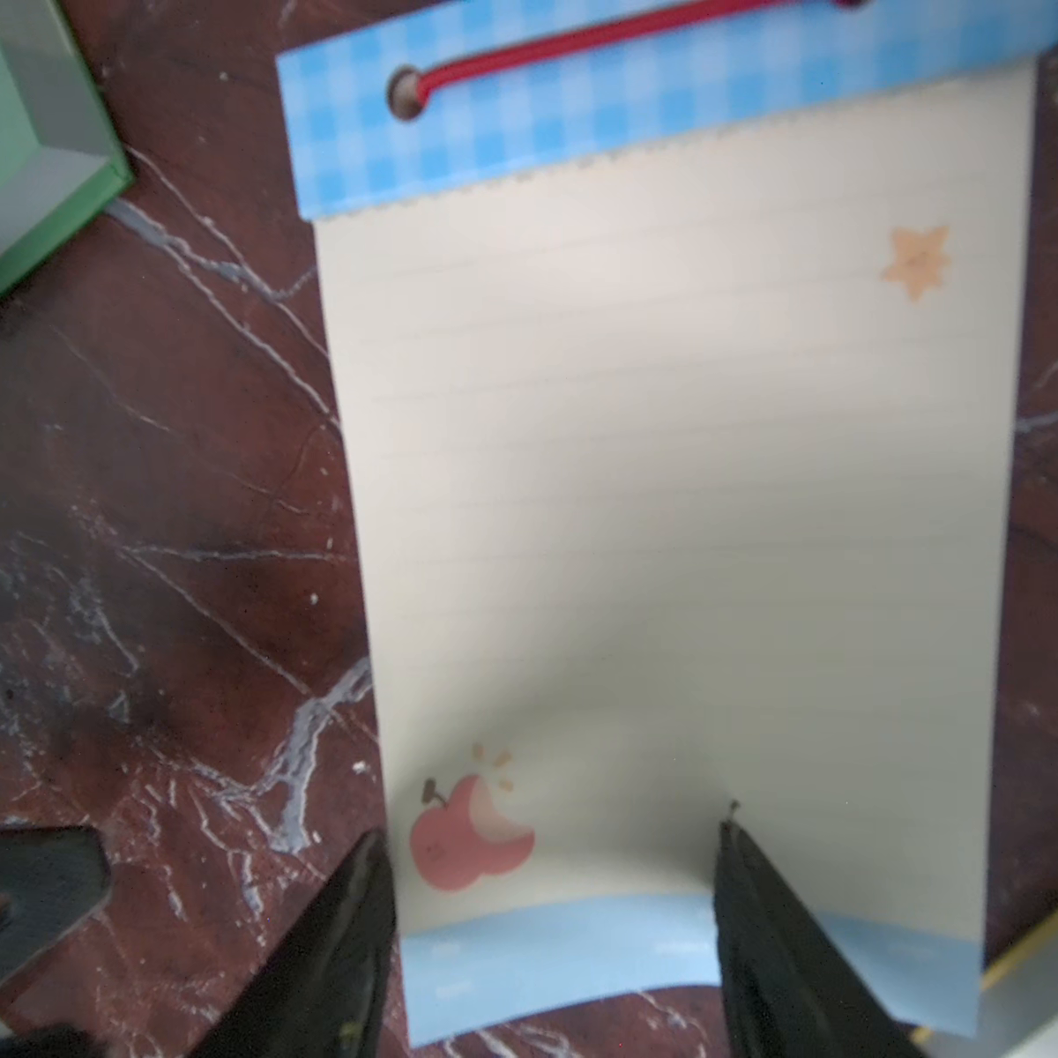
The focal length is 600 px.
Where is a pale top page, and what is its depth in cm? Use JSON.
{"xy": [677, 354], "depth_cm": 7.9}
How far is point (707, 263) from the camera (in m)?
0.076
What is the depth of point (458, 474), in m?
0.091
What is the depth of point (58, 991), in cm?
17.8
